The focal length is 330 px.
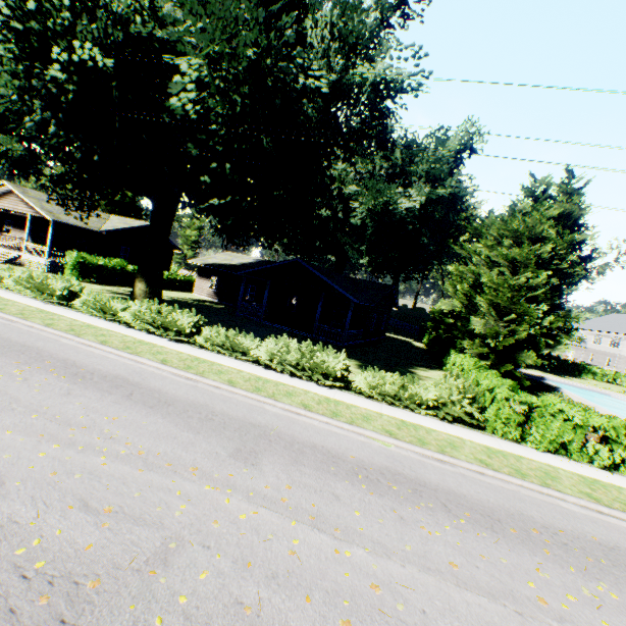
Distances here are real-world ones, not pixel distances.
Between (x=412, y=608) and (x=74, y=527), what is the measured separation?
458cm

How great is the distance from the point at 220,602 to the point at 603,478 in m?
11.9

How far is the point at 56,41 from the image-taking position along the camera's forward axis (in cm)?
1216

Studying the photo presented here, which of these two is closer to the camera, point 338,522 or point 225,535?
point 225,535

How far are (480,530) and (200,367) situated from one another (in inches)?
372

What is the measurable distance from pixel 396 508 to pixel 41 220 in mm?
42752

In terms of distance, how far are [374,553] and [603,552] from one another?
200 inches

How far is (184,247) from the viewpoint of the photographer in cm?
7660

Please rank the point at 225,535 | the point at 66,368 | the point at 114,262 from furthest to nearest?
the point at 114,262 > the point at 66,368 > the point at 225,535

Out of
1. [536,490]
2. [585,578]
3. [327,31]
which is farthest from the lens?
[327,31]

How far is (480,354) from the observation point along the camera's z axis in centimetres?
2192

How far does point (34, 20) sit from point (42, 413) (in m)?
14.5

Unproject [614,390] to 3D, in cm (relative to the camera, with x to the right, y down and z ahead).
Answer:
(3471, 904, 3712)

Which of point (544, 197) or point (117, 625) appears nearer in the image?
point (117, 625)

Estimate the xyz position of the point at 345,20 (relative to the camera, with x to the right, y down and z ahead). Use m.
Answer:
(1.62, -14.61, 16.49)

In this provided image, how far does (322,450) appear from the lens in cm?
796

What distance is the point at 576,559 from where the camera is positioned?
19.6 ft

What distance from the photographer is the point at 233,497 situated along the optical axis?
5.58 metres

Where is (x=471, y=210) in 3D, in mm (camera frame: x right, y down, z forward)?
(33423, -21460, 68596)

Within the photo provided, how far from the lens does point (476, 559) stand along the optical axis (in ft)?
17.7

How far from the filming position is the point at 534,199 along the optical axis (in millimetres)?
40258

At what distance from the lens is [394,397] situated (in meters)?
12.6
